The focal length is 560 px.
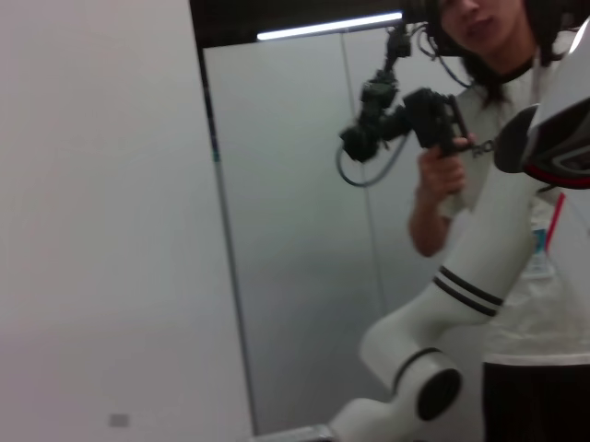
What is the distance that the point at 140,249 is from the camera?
3.025ft

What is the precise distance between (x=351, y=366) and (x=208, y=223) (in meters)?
0.766

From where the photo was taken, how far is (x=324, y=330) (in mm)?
1535

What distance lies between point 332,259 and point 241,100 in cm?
51.4

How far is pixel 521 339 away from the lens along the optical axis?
1.060 m

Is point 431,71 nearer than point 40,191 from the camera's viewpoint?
No

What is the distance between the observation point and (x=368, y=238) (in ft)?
5.071

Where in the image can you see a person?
(515,111)

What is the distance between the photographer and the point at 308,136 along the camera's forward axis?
157.2 cm

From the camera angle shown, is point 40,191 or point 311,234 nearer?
point 40,191

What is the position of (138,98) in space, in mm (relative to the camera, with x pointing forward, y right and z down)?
(925, -246, -206)

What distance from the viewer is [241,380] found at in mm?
943

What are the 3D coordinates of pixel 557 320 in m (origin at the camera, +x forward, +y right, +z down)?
(1.025, 0.485, 0.177)

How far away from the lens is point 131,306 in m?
0.914

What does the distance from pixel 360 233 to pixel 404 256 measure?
13.3 cm

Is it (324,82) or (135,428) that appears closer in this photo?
(135,428)

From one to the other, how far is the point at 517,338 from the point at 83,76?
0.895 metres

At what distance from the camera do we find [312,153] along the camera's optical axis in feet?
5.145
